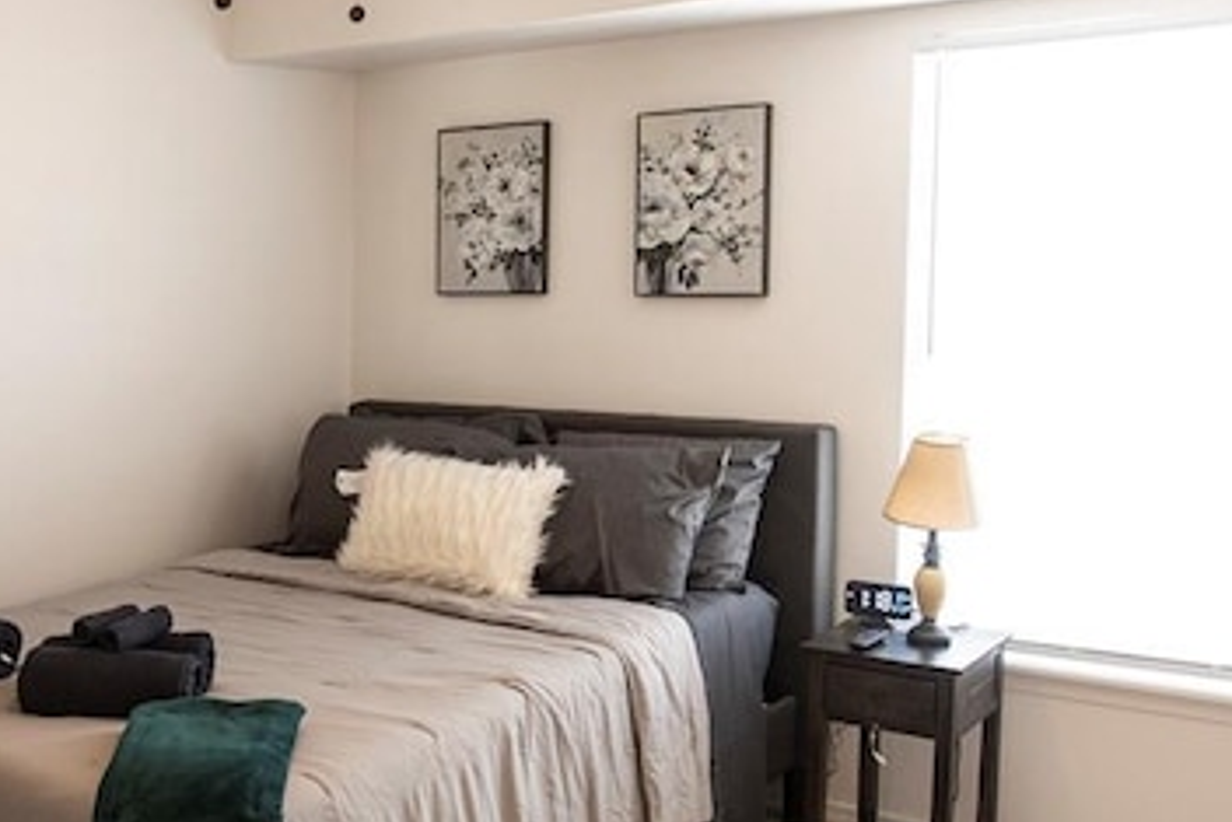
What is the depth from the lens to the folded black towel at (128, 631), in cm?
297.0
